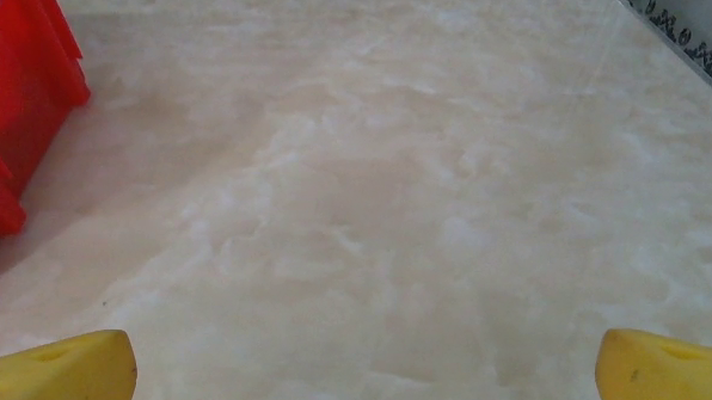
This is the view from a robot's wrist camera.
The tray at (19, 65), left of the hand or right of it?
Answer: Left.
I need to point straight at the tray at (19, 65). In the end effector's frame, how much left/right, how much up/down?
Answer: 15.5cm left and 2.7cm up.
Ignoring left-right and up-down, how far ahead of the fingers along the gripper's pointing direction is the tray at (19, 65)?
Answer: 14.1cm.
